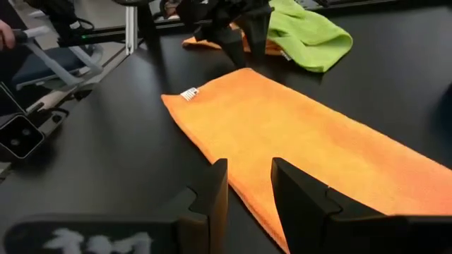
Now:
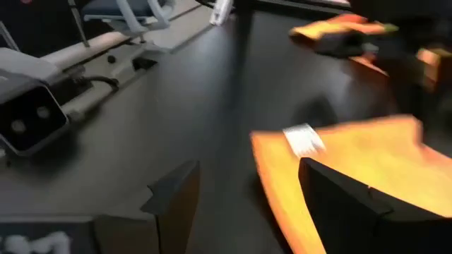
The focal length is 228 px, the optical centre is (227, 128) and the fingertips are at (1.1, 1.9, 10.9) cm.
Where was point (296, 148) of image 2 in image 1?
[188, 98]
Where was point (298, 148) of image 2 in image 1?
[188, 98]
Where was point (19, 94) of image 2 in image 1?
[9, 123]
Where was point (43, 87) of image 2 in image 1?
[22, 117]
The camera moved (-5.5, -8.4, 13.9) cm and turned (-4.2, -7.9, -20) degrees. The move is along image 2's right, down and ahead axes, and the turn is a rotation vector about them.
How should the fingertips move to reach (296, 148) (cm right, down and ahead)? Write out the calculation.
In image 1: (188, 98)
Lens distortion: small
Without the rotation = (188, 98) rotated by (4.2, 7.9, 20) degrees = (234, 75)
Shift in y = 75 - 148 = -73 px
Pixels from centre = 75 - 128 = -53 px
Depth = (focal length · move down - pixels from centre · move ahead) / shift = (228 · (-8.4) - (-53) · 13.9) / (-73) = (-1915.2 - (-736.7)) / (-73) = -1178.5 / (-73) = 16.1 cm
Right of the camera = (x - centre x) · depth / focal length = (296 - 227) · 16.1 / 228 = 4.9 cm
Down from the camera = (y - centre y) · depth / focal length = (148 - 128) · 16.1 / 228 = 1.4 cm
Offset = (right, down, depth) - fingertips = (4.9, 1.4, 16.1) - (1.1, 1.9, 10.9) = (3.8, -0.5, 5.2) cm
Would closing now pinch that exact spot? no
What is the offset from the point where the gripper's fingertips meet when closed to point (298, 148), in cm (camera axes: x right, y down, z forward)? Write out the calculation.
In image 1: (188, 98)
Lens distortion: small
Without the rotation = (188, 98) rotated by (4.2, 7.9, 20) degrees = (234, 75)
Shift in y = 75 - 148 = -73 px
Pixels from centre = 75 - 128 = -53 px
Depth = (focal length · move down - pixels from centre · move ahead) / shift = (228 · (-8.4) - (-53) · 13.9) / (-73) = (-1915.2 - (-736.7)) / (-73) = -1178.5 / (-73) = 16.1 cm
Right of the camera = (x - centre x) · depth / focal length = (298 - 227) · 16.1 / 228 = 5.0 cm
Down from the camera = (y - centre y) · depth / focal length = (148 - 128) · 16.1 / 228 = 1.4 cm
Offset = (right, down, depth) - fingertips = (5.0, 1.4, 16.1) - (1.1, 1.9, 10.9) = (3.9, -0.5, 5.2) cm
Would closing now pinch that exact spot? no
